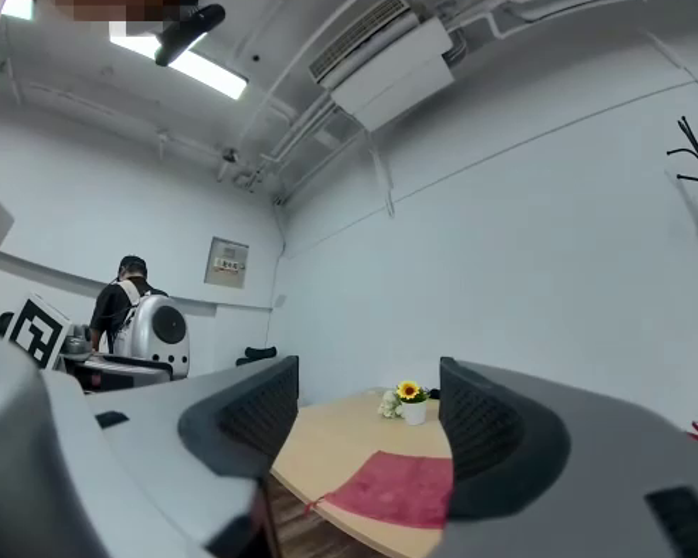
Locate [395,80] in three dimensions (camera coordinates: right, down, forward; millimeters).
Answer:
(327, -1489, 1194)

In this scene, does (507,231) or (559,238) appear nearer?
(559,238)

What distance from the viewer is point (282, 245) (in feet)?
9.508

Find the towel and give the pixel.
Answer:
(395, 489)

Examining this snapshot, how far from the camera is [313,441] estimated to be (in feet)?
2.208

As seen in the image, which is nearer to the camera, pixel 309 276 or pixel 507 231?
pixel 507 231

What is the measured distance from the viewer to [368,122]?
1582 mm

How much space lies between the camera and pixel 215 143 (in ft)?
6.629

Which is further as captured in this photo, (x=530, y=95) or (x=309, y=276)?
(x=309, y=276)

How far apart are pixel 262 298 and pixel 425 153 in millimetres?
2369

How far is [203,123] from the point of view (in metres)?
1.751

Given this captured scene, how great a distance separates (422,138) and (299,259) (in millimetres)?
1823

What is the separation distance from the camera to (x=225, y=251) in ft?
7.786

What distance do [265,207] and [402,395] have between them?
111.99 inches

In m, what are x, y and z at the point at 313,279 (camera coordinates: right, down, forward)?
(-0.368, 0.010, 2.228)

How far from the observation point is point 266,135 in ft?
6.772

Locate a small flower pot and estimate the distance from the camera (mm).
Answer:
[409, 411], 774 mm

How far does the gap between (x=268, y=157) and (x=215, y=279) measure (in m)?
1.490

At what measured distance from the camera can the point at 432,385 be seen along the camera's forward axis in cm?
118.4
